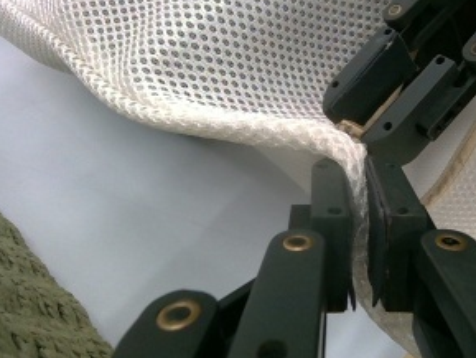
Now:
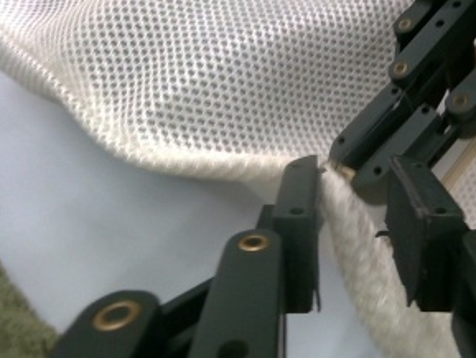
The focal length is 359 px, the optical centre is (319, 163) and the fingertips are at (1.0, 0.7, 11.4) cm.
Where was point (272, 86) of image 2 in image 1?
[276, 32]
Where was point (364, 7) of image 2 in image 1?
out of view
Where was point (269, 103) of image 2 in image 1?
[272, 50]
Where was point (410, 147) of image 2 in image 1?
[422, 102]
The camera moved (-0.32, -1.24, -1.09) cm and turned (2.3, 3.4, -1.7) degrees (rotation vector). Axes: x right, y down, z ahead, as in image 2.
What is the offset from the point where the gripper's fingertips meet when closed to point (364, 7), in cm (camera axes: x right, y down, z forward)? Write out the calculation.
Same point in image 1: out of view, so can't triangulate
Depth ~ 17.9 cm
Right of the camera = (x - centre x) * depth / focal length = (364 - 319) * 17.9 / 359 = 2.2 cm
Down from the camera = (y - centre y) * depth / focal length = (7 - 163) * 17.9 / 359 = -7.8 cm
From the fingertips = (right, down, depth) - fingertips = (2.2, -7.8, 17.9) - (1.0, 0.7, 11.4) = (1.2, -8.5, 6.5) cm
Between the fingers? no
